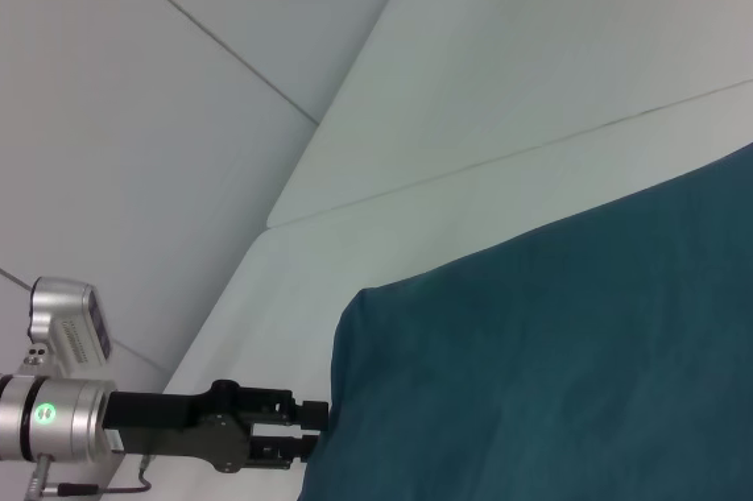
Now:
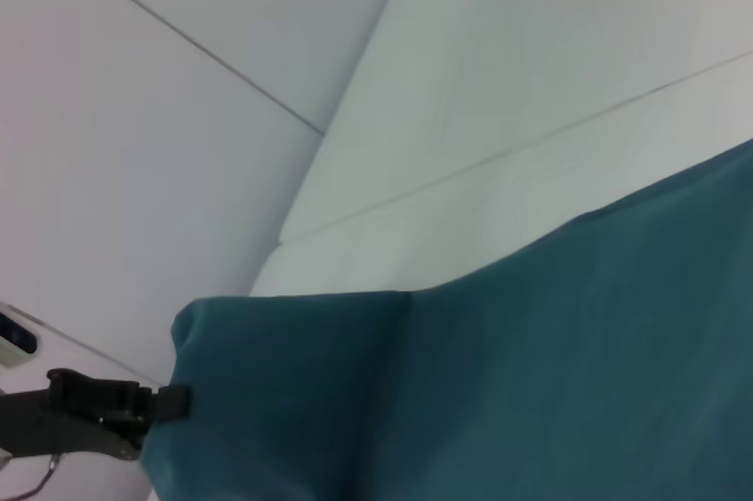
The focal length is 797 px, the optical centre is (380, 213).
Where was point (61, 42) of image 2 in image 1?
[66, 15]
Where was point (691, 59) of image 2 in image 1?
[678, 87]
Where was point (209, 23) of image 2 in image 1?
[213, 6]
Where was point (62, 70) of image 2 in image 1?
[66, 42]
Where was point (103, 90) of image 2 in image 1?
[105, 65]
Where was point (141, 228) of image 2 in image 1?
[133, 203]
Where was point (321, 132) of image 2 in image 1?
[316, 122]
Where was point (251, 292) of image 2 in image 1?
[235, 272]
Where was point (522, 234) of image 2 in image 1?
[506, 239]
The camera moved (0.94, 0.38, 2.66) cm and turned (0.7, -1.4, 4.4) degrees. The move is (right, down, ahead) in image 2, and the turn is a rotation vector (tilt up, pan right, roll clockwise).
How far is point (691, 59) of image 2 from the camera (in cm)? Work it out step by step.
Match in image 1: (678, 87)
Lens distortion: small
Corrected for the turn = (678, 87) rotated by (-0.7, 1.4, -4.4) degrees = (689, 72)
Parallax in y = 72 - 59 = 13 px
Pixels from centre = 72 - 213 = -141 px
Depth = (focal length * move down - pixels from centre * move ahead) / parallax = (797 * 0.38 - (-141) * 2.66) / 13 = (302.86 - (-375.06)) / 13 = 677.92 / 13 = 52.1 cm
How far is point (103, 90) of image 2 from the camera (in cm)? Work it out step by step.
Match in image 1: (105, 65)
Lens distortion: small
Corrected for the turn = (105, 65) rotated by (-0.7, 1.4, -4.4) degrees = (117, 97)
Parallax in x = 117 - 103 = 14 px
Pixels from centre = 117 - 380 = -263 px
Depth = (focal length * move right - pixels from centre * move ahead) / parallax = (797 * 0.94 - (-263) * 2.66) / 14 = (749.18 - (-699.58)) / 14 = 1448.76 / 14 = 103.5 cm
